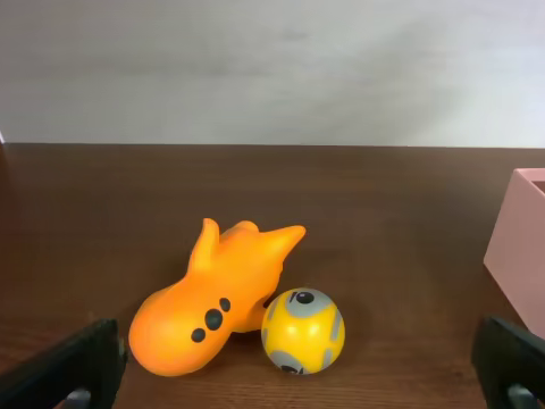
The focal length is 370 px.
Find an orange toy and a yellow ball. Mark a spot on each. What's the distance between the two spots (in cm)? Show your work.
Orange toy: at (208, 307), depth ≈ 24.9 cm
Yellow ball: at (302, 330), depth ≈ 23.4 cm
Difference across the image ≈ 6.5 cm
Depth difference = 24.9 − 23.4 = 1.5 cm
Total distance = √(difference across the image² + depth difference²) = √(6.5² + 1.5²) = 6.7 cm
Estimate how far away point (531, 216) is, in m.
0.29
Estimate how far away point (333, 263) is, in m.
0.36
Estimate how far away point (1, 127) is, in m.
0.63
